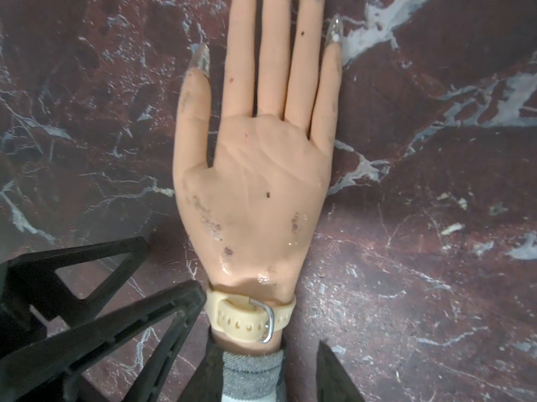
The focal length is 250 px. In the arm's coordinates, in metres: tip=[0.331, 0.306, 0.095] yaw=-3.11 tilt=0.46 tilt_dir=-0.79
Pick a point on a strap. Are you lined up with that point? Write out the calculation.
Strap: pixel (238, 315)
Going straight down, the gripper lands at: (307, 279)
Error right in the picture ≈ -0.029 m
Error up in the picture ≈ -0.005 m
Picture right, in the arm's axes = (cos(yaw), sin(yaw)) = (cos(-3.11), sin(-3.11)) = (-1.000, -0.032)
Picture up, in the arm's axes = (-sin(yaw), cos(yaw)) = (0.032, -1.000)
Move = error right × picture right + error up × picture up = -0.029 × (-1.000, -0.032) + (-0.005) × (0.032, -1.000) = (0.029, 0.006) m
Goal = tip + move = (0.331, 0.306) + (0.029, 0.006) = (0.360, 0.312) m
Length of the move = √(0.029² + 0.006²) = 0.030 m
Lined up (within 0.02 m)? 0.030 ≥ 0.02, so no
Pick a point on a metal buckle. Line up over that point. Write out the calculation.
Metal buckle: pixel (265, 306)
Going straight down, the gripper lands at: (307, 279)
Error right in the picture ≈ -0.016 m
Error up in the picture ≈ -0.001 m
Picture right, in the arm's axes = (cos(yaw), sin(yaw)) = (cos(-3.11), sin(-3.11)) = (-1.000, -0.032)
Picture up, in the arm's axes = (-sin(yaw), cos(yaw)) = (0.032, -1.000)
Move = error right × picture right + error up × picture up = -0.016 × (-1.000, -0.032) + (-0.001) × (0.032, -1.000) = (0.016, 0.002) m
Goal = tip + move = (0.331, 0.306) + (0.016, 0.002) = (0.347, 0.308) m
Length of the move = √(0.016² + 0.002²) = 0.016 m
Lined up already (within 0.02 m)? 0.016 < 0.02, so yes
